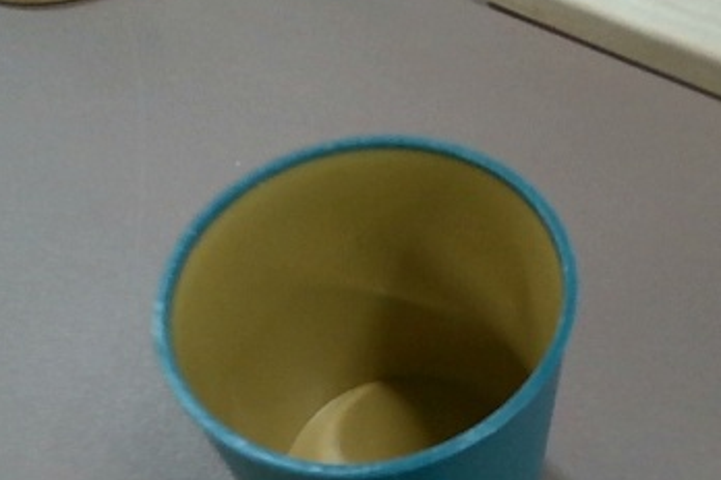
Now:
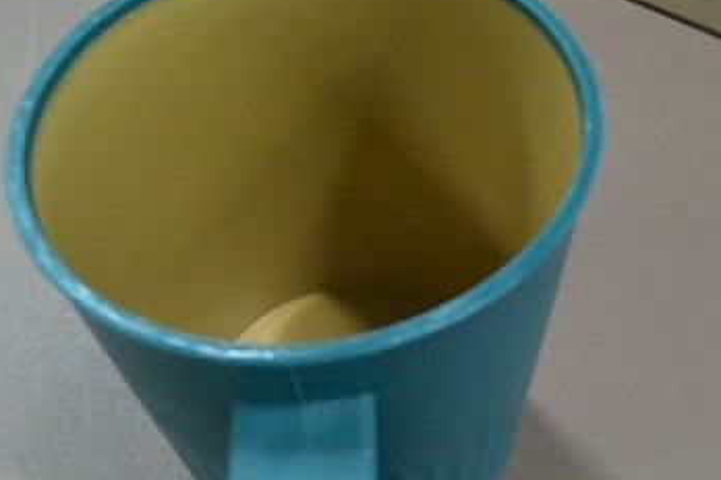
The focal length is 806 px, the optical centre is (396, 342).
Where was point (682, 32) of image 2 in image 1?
[710, 106]
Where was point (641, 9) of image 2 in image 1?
[672, 85]
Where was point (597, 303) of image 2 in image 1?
[644, 358]
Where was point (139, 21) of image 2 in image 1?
[287, 175]
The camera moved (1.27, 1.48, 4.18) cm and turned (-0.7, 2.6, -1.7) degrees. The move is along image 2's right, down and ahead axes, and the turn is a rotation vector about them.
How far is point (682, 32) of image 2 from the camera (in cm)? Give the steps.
Match in image 1: (710, 106)
Lens distortion: small
Corrected for the turn = (710, 106) rotated by (0.7, -2.6, 1.7) degrees = (676, 108)
Parallax in y = 108 - 32 = 76 px
Pixels from centre = 108 - 342 = -234 px
Depth = (focal length * move down - pixels from centre * move ahead) / parallax = (806 * 1.48 - (-234) * 4.18) / 76 = (1192.88 - (-978.12)) / 76 = 2171 / 76 = 28.6 cm
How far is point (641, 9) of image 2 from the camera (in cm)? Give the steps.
Match in image 1: (672, 85)
Lens distortion: small
Corrected for the turn = (672, 85) rotated by (0.7, -2.6, 1.7) degrees = (640, 86)
Parallax in y = 86 - 9 = 77 px
Pixels from centre = 86 - 342 = -256 px
Depth = (focal length * move down - pixels from centre * move ahead) / parallax = (806 * 1.48 - (-256) * 4.18) / 77 = (1192.88 - (-1070.08)) / 77 = 2262.96 / 77 = 29.4 cm
